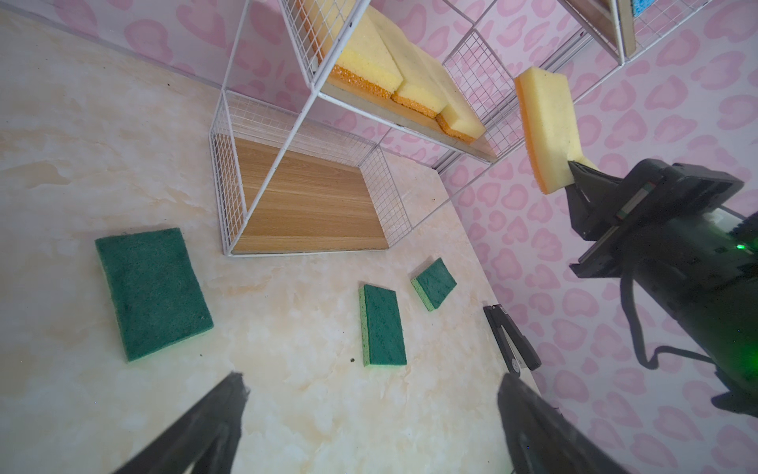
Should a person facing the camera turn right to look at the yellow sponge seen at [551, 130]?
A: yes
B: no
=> B
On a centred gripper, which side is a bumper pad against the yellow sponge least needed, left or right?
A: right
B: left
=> B
